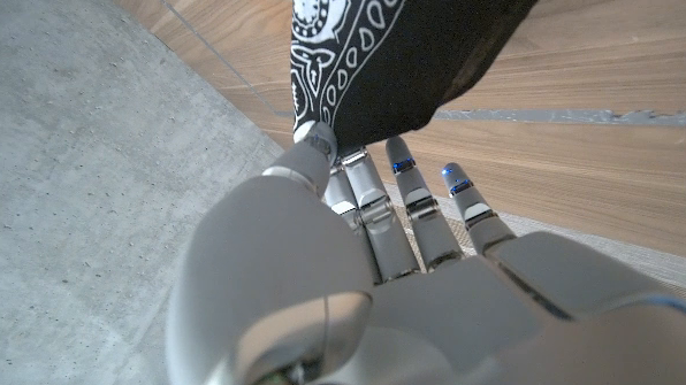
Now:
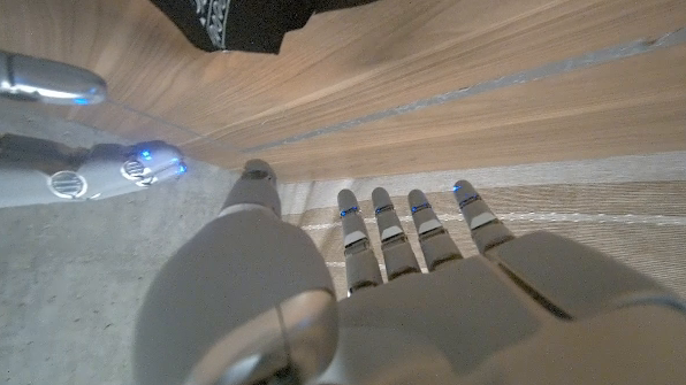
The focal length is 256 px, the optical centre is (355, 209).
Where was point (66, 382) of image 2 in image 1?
[60, 240]
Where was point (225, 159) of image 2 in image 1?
[259, 115]
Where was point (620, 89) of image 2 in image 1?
[595, 156]
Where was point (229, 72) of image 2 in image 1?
[286, 31]
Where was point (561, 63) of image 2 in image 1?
[545, 112]
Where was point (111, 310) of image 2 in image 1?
[119, 200]
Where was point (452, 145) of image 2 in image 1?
hidden
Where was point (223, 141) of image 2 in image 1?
[264, 97]
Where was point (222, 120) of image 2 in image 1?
[269, 74]
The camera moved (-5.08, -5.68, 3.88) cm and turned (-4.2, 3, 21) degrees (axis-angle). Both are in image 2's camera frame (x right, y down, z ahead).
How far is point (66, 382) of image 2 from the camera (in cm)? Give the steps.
In image 1: (60, 240)
Lens distortion: small, but non-square pixels can throw off triangulation
Depth by eye ~ 52.5 cm
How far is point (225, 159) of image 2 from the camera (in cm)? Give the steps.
In image 1: (259, 115)
Lens distortion: small, but non-square pixels can throw off triangulation
Depth by eye ~ 66.4 cm
